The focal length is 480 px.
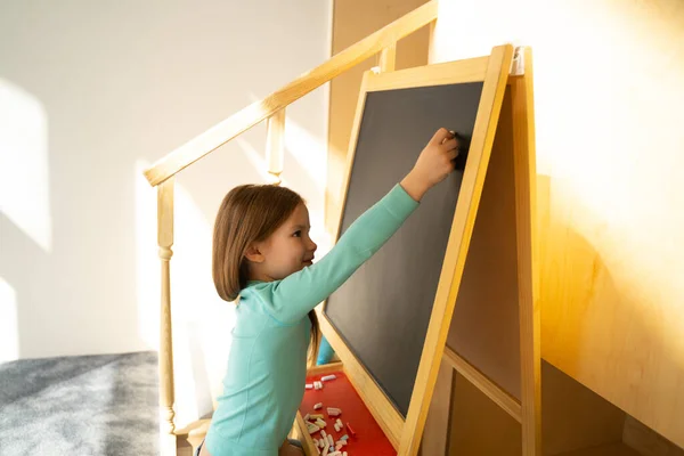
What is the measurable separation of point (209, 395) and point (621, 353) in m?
1.93

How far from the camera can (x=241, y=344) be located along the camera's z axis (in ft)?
3.59

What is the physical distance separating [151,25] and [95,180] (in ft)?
2.64

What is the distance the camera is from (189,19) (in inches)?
92.9

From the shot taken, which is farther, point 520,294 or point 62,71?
point 62,71

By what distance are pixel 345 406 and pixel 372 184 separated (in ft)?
1.98

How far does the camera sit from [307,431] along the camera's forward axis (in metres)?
1.19

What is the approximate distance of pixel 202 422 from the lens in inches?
82.3

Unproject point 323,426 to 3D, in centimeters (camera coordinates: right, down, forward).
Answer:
(-5, 50, 121)

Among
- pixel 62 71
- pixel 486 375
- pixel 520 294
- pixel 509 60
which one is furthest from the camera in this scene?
pixel 62 71

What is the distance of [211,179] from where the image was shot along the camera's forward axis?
2553 mm

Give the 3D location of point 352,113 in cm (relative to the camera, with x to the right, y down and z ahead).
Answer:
(6, -61, 258)

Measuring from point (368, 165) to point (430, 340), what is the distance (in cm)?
59

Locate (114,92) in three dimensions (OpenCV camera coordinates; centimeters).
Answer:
(-110, -66, 236)

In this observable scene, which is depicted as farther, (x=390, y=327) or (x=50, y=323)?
(x=50, y=323)

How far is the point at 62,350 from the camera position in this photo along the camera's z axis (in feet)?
8.32

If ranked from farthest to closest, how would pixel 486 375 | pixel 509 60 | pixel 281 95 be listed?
pixel 281 95
pixel 486 375
pixel 509 60

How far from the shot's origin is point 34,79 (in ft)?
7.41

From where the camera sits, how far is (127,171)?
8.01 feet

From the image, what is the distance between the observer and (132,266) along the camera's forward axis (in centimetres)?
254

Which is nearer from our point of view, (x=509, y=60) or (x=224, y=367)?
(x=509, y=60)

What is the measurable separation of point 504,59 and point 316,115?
1876mm

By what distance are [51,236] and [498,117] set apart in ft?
7.63
